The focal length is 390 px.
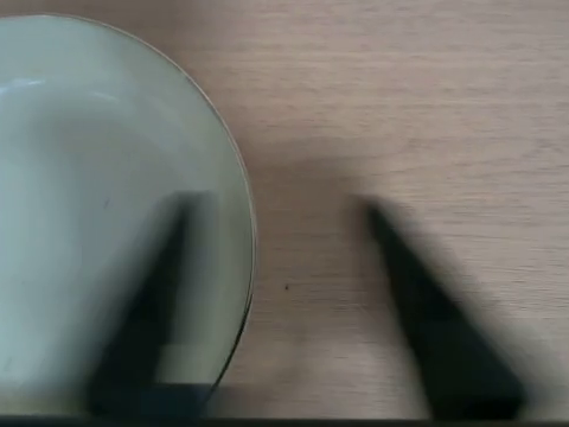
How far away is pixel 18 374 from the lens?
12.7 cm

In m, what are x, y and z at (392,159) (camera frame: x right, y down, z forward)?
(0.039, -0.020, 0.147)

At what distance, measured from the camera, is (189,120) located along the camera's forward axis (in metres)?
0.126

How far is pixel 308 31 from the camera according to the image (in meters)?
0.148

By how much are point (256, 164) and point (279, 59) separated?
0.041 metres

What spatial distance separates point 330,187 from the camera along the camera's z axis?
146 mm

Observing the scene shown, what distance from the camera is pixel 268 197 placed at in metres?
0.145

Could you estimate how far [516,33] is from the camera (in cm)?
14.9

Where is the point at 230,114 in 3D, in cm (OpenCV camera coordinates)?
(-2.1, -3.8, 14.6)

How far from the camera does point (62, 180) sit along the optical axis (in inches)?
5.22

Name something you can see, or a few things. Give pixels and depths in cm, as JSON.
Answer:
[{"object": "small shallow cream dish", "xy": [30, 203], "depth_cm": 13.2}]

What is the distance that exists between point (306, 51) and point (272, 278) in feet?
0.282

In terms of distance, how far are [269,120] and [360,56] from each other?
0.136 ft

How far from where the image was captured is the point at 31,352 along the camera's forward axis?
0.129 meters
